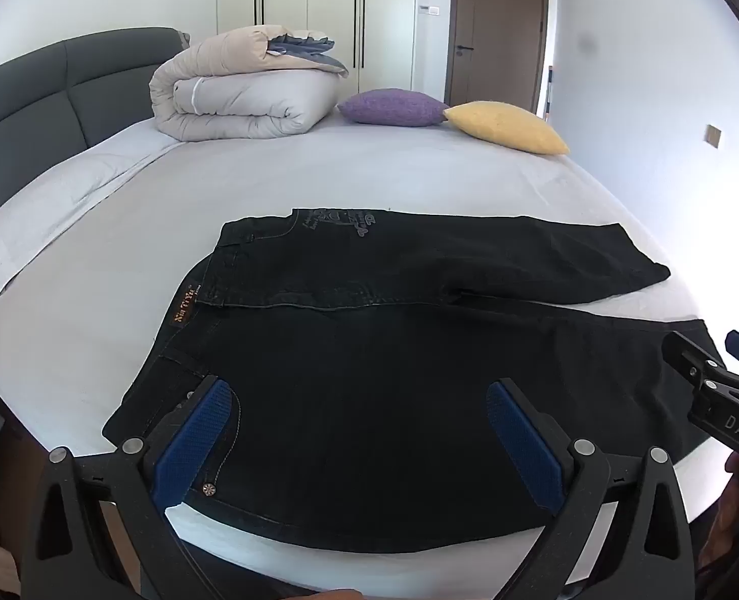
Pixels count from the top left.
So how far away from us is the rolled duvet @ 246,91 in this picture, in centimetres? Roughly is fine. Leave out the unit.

89

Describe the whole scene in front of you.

A pair of black trousers is spread out on a bed with a white sheet and a dark grey headboard. Folded bedding and two cushions, one purple and one yellow, sit at the far side of the bed. Behind them are pale cupboards and a brown door, and black gripper jaws with blue pads reach in from the bottom of the view.

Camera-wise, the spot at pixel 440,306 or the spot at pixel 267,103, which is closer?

spot at pixel 440,306

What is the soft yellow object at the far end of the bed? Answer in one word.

Cushion

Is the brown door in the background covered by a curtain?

No, there is no curtain over the brown door.

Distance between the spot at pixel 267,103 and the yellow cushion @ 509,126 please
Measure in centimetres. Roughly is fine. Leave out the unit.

88

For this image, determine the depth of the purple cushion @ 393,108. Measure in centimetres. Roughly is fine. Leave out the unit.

107

